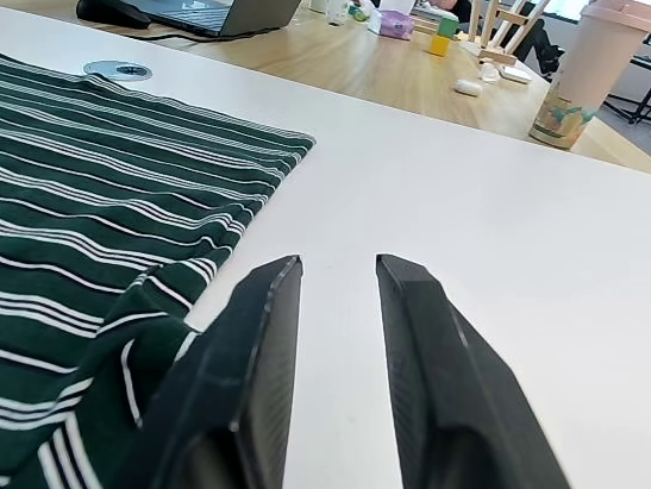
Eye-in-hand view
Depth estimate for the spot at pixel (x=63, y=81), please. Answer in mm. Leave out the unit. 326
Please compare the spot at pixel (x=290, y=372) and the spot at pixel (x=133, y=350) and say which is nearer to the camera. spot at pixel (x=290, y=372)
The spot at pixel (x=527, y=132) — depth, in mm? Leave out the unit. 550
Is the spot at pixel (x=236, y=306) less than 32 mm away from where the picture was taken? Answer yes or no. No.
